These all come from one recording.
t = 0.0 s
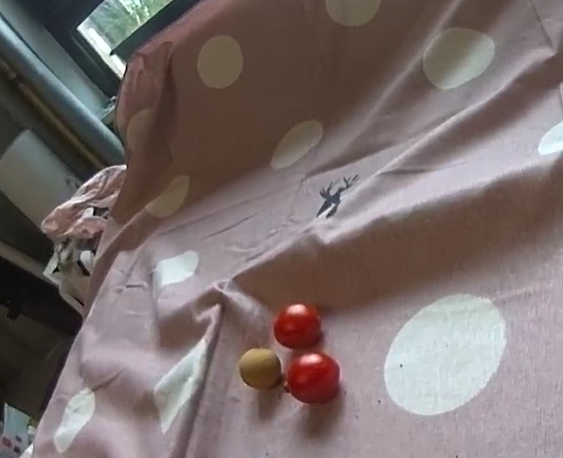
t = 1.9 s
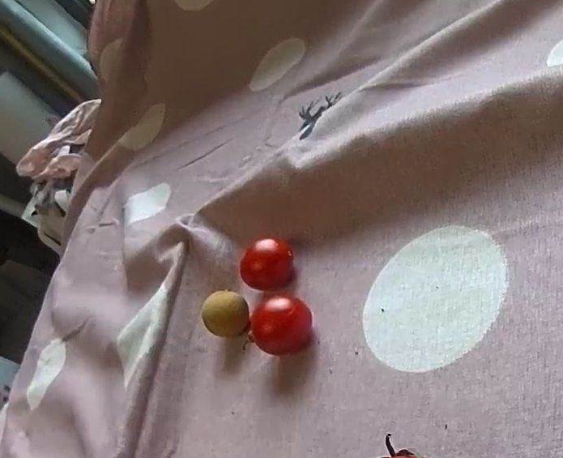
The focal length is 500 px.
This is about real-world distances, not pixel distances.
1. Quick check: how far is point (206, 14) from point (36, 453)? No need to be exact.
approx. 474 millimetres
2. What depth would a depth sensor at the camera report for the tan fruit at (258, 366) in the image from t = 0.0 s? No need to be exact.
approx. 293 millimetres
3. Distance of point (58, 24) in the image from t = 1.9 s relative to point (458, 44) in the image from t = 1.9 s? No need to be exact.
approx. 1251 millimetres
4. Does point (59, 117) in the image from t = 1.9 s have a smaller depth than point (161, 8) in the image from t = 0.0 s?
yes
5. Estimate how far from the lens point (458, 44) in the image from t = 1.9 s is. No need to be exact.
approx. 293 millimetres
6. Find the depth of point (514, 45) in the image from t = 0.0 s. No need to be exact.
approx. 382 millimetres
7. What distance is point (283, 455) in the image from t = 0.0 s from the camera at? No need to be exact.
approx. 254 millimetres
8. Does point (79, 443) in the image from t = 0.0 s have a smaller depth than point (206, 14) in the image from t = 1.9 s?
yes
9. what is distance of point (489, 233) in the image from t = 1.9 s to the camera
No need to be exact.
approx. 201 millimetres
